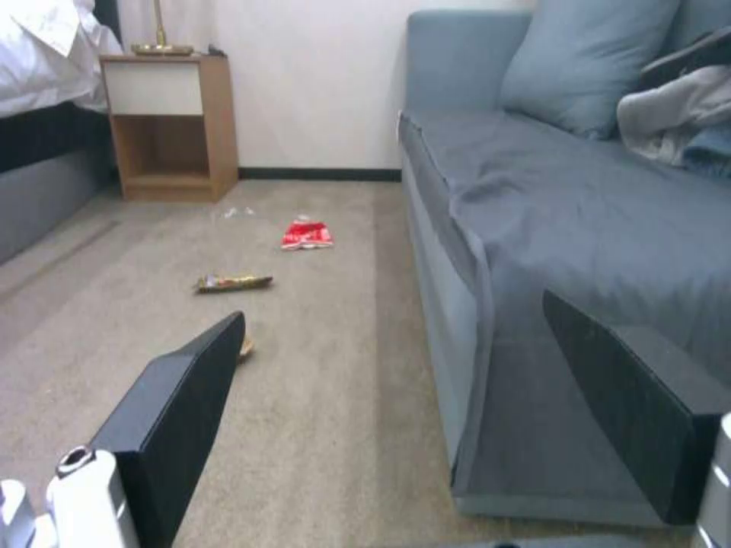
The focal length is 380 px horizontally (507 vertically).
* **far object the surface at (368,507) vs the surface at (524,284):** surface at (368,507)
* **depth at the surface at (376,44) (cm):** 170.7
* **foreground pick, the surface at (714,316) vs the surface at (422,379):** surface at (714,316)
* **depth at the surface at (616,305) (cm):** 35.3
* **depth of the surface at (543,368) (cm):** 36.4
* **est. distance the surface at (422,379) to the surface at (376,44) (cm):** 134.6
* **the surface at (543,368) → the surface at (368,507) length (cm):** 29.6
